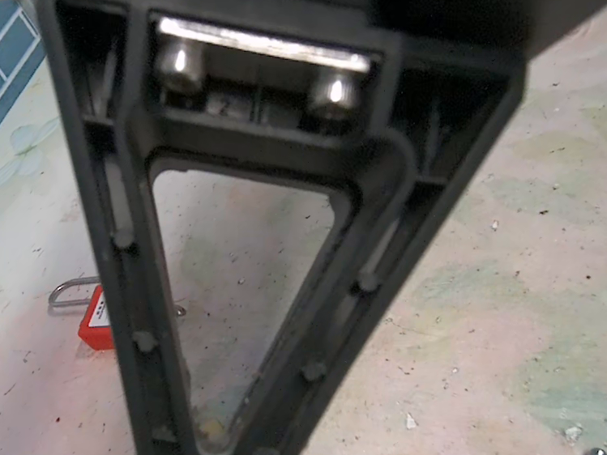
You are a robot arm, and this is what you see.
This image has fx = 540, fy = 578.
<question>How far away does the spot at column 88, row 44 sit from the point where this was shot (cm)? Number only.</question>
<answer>7.1</answer>
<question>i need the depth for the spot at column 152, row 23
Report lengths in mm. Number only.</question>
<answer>69</answer>
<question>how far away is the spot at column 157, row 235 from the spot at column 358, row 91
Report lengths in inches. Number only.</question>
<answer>1.3</answer>
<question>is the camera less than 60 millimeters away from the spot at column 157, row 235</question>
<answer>no</answer>
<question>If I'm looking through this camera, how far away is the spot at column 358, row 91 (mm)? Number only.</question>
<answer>75</answer>
